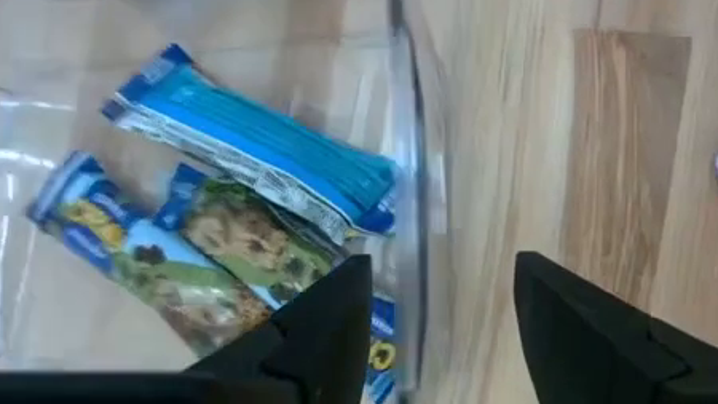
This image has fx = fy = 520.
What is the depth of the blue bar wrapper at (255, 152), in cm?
20.0
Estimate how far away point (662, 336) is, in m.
0.069
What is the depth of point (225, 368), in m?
0.061
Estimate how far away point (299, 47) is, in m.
0.218
